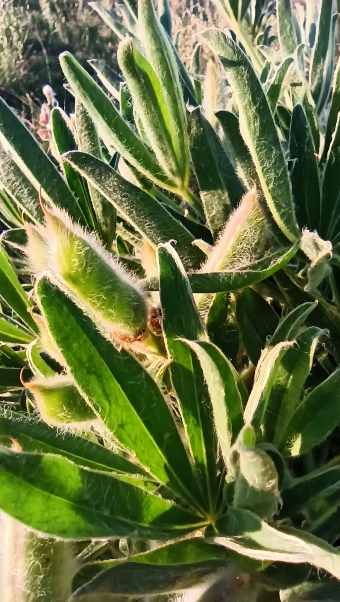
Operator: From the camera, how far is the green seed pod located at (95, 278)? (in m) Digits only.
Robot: 0.115
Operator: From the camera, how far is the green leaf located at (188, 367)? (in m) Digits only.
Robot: 0.118
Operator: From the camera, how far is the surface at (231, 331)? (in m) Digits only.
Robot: 0.141
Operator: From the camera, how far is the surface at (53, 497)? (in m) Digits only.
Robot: 0.100
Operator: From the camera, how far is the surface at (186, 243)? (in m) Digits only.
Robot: 0.136
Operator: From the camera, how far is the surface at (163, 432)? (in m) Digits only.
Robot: 0.117
